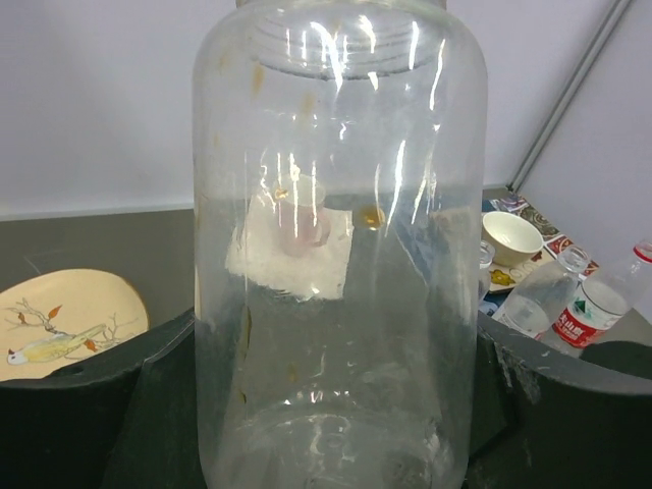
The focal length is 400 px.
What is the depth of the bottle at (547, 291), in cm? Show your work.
Physical size ≈ 5.5 cm
Opposite edges: (527, 276), (564, 304)
Size in the image = sqrt((564 - 527)^2 + (304 - 276)^2) = 46 px
Distance from the camera = focal length * physical size / size in the image = 400 * 5.5 / 46 = 47.8 cm
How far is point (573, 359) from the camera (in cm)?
8.1
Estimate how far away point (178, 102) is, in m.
0.637
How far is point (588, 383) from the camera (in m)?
0.063
